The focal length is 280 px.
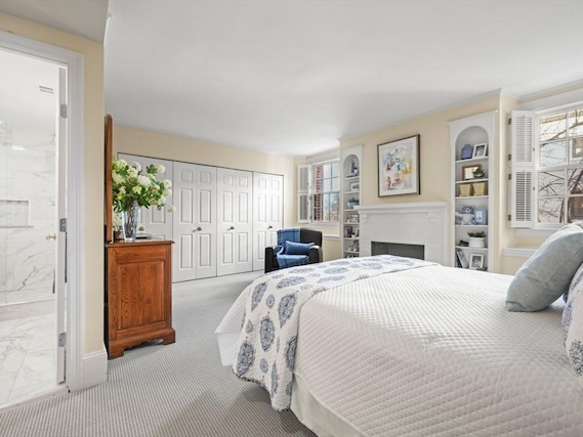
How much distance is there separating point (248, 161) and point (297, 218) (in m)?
1.67

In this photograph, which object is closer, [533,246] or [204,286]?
[533,246]

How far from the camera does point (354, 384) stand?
1.12 m

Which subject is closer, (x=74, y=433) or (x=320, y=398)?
(x=320, y=398)

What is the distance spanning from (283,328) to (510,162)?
3.31m

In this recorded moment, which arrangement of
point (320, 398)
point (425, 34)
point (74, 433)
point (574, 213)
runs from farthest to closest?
point (574, 213), point (425, 34), point (74, 433), point (320, 398)

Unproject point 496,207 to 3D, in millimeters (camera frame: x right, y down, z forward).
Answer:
(2363, -128, 3170)

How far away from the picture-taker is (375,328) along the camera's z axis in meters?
1.11

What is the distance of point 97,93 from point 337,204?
173 inches

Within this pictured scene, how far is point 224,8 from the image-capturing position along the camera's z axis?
6.54ft

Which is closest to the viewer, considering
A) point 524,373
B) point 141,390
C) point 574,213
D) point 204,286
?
point 524,373

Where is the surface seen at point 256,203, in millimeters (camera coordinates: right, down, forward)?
(-712, -318, 5974)

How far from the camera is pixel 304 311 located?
1.41 meters

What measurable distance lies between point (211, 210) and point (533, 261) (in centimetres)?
489

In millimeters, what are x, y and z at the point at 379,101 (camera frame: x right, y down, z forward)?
(1097, -1444, 3476)

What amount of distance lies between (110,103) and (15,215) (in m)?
1.93

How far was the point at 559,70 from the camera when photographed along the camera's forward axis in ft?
8.73

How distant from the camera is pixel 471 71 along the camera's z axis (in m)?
2.73

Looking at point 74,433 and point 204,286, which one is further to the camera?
point 204,286

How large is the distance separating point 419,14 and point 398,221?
8.69 ft

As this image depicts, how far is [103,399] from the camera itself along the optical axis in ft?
5.75

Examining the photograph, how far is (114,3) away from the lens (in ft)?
6.46

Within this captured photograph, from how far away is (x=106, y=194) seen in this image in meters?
2.18
